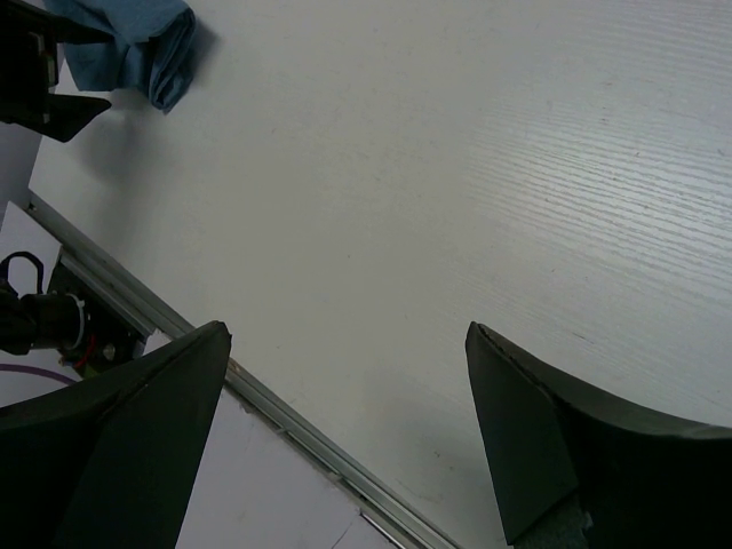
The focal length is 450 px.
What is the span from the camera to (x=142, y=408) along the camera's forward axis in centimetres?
9.1

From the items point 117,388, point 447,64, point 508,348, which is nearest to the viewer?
point 117,388

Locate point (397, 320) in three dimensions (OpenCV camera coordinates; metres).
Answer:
(0.022, 0.028, 0.320)

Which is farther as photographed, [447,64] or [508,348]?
[447,64]

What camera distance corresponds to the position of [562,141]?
26.9 cm

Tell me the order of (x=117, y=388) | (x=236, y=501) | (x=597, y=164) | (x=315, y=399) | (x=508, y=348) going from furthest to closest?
1. (x=236, y=501)
2. (x=315, y=399)
3. (x=597, y=164)
4. (x=508, y=348)
5. (x=117, y=388)

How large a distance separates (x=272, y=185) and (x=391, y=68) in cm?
14.0

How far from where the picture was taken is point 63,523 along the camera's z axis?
70 mm

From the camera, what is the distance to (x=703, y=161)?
0.231 meters

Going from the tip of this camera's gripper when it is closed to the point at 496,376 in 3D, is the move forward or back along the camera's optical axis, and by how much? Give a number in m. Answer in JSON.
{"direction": "back", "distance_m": 0.033}

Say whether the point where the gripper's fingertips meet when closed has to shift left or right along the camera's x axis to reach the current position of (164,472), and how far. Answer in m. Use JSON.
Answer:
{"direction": "left", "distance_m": 0.040}

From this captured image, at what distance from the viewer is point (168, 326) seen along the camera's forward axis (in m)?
0.458

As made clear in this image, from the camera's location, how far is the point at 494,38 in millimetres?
296

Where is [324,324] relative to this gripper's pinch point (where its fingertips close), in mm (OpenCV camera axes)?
(-27, 17, 204)

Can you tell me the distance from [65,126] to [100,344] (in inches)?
9.39

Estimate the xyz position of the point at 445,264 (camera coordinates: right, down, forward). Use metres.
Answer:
(0.053, -0.011, 0.303)

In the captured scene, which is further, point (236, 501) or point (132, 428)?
point (236, 501)

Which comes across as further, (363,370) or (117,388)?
(363,370)

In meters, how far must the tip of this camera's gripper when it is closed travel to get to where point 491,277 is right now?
0.163

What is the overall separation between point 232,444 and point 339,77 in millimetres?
325

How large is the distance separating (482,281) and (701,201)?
123 millimetres

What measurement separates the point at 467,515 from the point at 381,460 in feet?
0.222

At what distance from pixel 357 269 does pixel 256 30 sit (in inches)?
10.24

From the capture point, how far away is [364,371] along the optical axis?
1.086 feet

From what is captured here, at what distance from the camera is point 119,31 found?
41.5 centimetres

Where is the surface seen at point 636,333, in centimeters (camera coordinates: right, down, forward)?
(14.7, 2.8, 24.1)

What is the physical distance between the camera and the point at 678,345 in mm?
231
